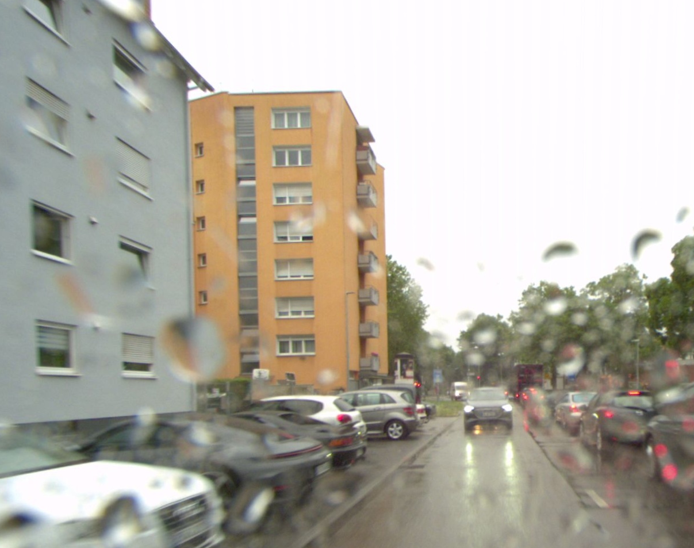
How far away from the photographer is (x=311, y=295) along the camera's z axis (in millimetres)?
40732

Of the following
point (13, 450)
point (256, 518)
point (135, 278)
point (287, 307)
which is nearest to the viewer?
point (13, 450)

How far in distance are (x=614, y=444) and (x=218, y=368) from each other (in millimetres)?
35354

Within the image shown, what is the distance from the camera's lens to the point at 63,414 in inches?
571

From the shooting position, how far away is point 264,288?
41775 millimetres

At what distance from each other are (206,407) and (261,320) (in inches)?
772

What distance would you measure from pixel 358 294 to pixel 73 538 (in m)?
39.2

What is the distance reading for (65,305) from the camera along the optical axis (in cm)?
1517

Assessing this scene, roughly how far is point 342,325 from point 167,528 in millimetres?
35402

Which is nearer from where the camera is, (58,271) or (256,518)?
(256,518)

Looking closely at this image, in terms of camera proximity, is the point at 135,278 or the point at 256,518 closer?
the point at 256,518

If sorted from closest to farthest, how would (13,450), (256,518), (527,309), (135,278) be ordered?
(13,450) → (256,518) → (135,278) → (527,309)

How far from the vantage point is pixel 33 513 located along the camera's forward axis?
4211 mm

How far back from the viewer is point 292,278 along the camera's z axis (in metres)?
41.7

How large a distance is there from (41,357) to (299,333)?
25396 millimetres

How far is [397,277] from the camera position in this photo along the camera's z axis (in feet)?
210

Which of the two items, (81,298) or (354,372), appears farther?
(354,372)

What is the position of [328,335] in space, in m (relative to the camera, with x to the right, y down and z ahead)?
(-1.09, 4.45, 39.81)

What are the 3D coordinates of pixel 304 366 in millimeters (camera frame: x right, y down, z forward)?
(-2839, 6703, 39872)

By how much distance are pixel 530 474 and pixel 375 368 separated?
1327 inches

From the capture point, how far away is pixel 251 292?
44463 mm

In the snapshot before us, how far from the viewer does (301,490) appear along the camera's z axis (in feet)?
20.7

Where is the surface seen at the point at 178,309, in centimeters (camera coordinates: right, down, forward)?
(-525, 133, 1960)
